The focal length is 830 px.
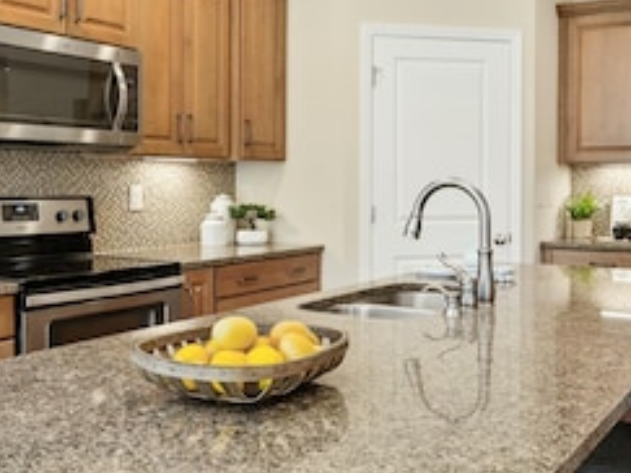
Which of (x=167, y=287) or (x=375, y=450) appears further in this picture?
(x=167, y=287)

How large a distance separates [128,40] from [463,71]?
185cm

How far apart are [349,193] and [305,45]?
865mm

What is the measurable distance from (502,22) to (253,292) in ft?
6.61

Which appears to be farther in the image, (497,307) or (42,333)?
(42,333)

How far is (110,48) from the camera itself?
11.4 feet

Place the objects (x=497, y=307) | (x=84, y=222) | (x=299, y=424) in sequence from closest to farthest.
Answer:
1. (x=299, y=424)
2. (x=497, y=307)
3. (x=84, y=222)

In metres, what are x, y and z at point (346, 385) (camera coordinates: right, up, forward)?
(0.05, -0.25, 1.43)

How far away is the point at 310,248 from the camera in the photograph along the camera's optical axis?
14.4 ft

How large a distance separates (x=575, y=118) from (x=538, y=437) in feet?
13.6

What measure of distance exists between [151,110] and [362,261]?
52.9 inches

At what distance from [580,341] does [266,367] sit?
87 cm

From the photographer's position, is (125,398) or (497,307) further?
(497,307)

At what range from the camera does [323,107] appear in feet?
14.7

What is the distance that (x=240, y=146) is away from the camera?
172 inches

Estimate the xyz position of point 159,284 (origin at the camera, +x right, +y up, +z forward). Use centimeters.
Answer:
(-61, -19, 334)

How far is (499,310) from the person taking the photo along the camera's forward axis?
2225 mm

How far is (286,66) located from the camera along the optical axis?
4594 millimetres

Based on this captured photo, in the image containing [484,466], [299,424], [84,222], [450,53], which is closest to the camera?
[484,466]

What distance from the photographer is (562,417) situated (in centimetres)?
124

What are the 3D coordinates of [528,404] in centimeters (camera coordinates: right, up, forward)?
(33, -26, 131)

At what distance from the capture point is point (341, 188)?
4.42 metres

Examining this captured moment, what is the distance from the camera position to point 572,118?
497 centimetres
